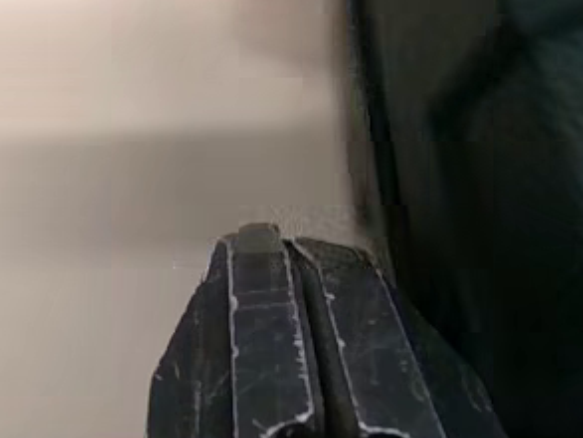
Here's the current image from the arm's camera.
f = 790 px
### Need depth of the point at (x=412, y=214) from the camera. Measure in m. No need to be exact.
0.09

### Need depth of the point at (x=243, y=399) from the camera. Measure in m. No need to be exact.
0.06

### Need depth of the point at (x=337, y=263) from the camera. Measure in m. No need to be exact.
0.08

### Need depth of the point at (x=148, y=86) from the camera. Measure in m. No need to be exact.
0.12

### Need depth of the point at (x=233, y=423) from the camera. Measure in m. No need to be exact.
0.06

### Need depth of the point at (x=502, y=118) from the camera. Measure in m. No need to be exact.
0.07

